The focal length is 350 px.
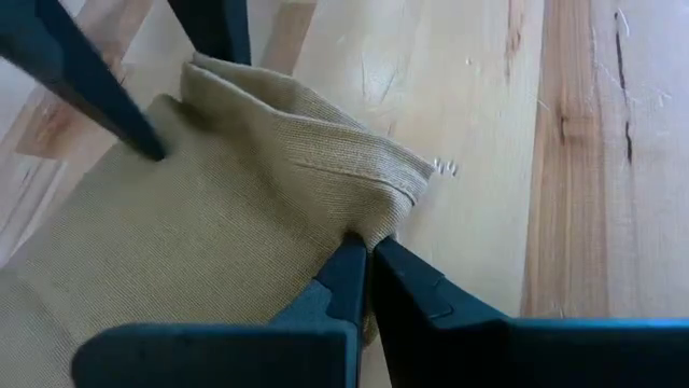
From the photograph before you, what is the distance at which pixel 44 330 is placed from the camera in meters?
0.123

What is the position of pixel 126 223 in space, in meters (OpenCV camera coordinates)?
(-0.084, 0.011, 0.135)

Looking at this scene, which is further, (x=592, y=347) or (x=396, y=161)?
(x=396, y=161)

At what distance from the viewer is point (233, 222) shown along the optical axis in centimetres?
12.9

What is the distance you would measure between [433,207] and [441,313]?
69 millimetres

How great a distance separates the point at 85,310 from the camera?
0.123 metres

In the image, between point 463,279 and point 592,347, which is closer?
point 592,347

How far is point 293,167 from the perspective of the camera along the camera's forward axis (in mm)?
115

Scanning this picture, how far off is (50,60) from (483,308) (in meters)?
0.124

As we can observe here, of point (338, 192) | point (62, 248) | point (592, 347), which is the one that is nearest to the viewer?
point (592, 347)

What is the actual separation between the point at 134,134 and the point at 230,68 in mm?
42

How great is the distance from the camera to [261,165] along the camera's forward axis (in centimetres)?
12.8

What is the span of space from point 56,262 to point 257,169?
8.5cm

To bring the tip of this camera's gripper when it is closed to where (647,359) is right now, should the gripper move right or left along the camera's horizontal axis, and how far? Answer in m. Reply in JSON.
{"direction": "right", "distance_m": 0.020}

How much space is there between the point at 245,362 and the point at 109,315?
0.380 feet

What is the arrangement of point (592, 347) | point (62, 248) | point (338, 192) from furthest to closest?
1. point (62, 248)
2. point (338, 192)
3. point (592, 347)

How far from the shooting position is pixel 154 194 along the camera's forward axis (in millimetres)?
138

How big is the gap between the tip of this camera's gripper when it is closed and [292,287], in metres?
0.032

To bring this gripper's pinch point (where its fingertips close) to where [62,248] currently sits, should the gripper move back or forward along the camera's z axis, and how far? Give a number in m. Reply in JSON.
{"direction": "forward", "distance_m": 0.024}

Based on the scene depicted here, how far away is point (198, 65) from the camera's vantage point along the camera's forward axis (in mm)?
134

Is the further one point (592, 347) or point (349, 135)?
point (349, 135)

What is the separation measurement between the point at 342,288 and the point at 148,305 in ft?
0.285

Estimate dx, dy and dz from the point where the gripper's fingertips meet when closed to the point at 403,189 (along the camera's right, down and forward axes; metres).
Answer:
(0.008, -0.020, 0.004)

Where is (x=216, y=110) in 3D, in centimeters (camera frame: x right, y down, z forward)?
(-4.9, -3.3, 13.6)

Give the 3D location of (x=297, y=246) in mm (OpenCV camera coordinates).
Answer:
(-16, 18, 121)

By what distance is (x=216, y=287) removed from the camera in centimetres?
12.0

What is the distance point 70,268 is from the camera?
0.130 meters
